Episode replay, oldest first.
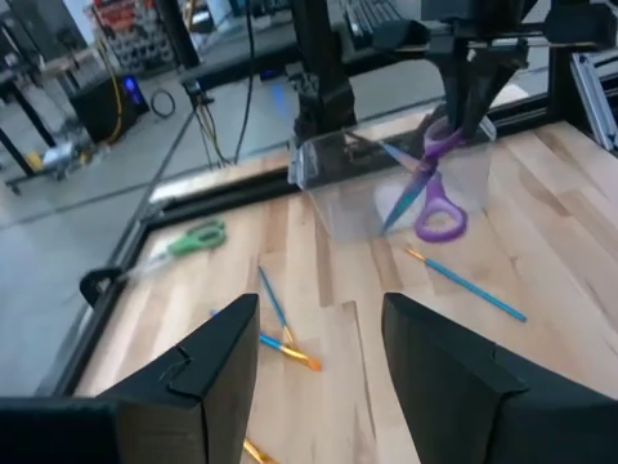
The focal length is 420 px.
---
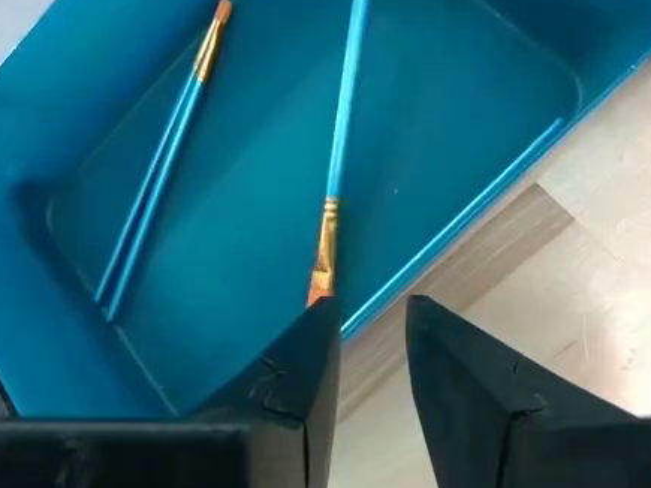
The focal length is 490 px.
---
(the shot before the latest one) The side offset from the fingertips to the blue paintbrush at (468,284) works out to 0.19 m to the right.
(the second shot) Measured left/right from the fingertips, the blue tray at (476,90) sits 0.05 m to the right.
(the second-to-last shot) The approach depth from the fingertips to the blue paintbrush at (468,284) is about 0.31 m.
